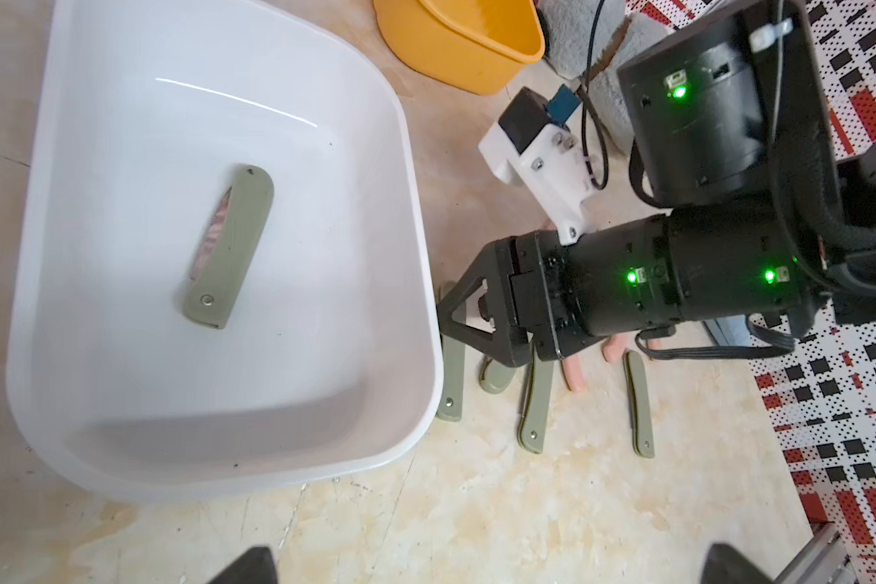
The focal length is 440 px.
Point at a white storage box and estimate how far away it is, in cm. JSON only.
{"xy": [192, 99], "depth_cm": 27.0}
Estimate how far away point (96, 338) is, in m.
0.21
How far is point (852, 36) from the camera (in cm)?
60.5
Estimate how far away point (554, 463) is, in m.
0.35
